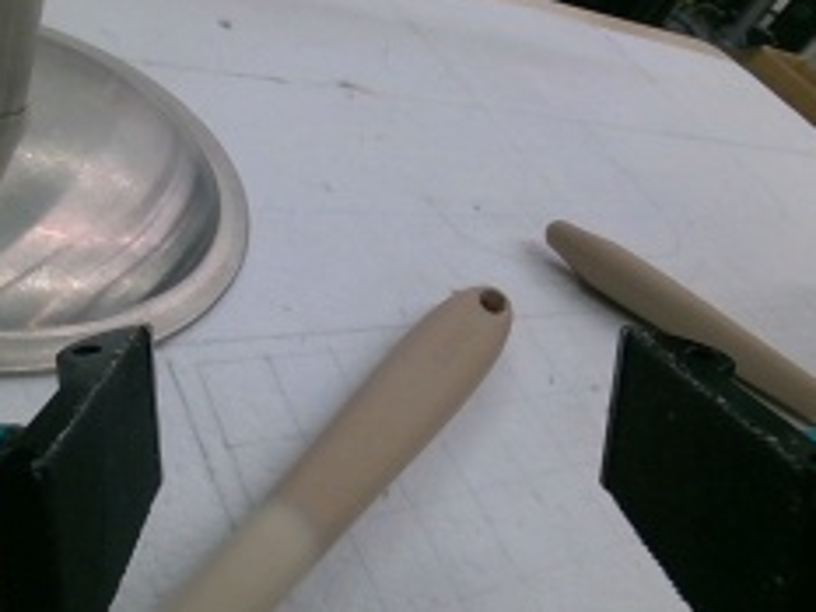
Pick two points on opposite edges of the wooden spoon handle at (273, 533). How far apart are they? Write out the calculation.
True size ≈ 1.5 cm
Edge pixels: (251, 514), (311, 568)
Size in the image = √((311 − 251)² + (568 − 514)²) = 81 px
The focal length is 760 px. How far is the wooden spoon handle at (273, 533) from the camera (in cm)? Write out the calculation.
Depth = focal length × true size / size in the image = 760 × 1.5 / 81 = 14.1 cm
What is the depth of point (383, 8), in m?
0.388
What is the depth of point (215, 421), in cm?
17.0
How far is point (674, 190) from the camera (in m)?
0.378
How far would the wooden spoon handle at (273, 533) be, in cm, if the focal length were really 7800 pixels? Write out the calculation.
Depth = focal length × true size / size in the image = 7800 × 1.5 / 81 = 144.4 cm
